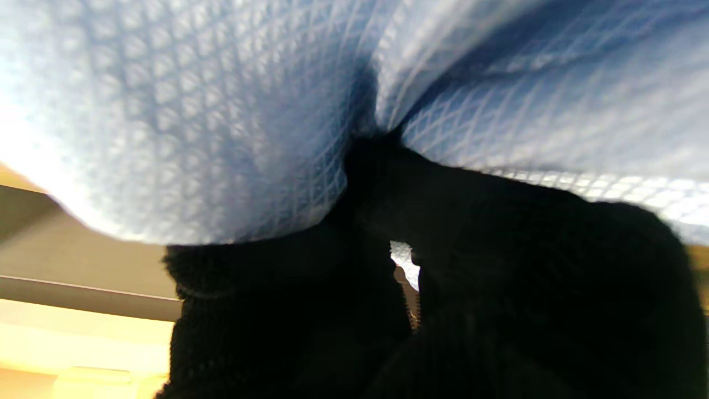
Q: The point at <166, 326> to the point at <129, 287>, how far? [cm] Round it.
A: 8
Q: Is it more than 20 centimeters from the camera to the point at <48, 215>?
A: Yes.
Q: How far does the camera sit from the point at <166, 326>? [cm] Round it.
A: 40
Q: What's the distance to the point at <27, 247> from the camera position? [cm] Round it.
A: 40
